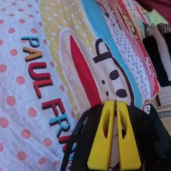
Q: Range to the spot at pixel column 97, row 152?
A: 6.3 centimetres
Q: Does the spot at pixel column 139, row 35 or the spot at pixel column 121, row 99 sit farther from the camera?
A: the spot at pixel column 139, row 35
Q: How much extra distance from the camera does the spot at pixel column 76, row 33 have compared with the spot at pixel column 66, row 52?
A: 2.6 centimetres
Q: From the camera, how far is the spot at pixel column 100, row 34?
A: 21.5 centimetres
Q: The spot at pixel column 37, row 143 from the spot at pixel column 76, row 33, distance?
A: 15.9 centimetres
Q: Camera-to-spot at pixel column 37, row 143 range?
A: 8.5 centimetres
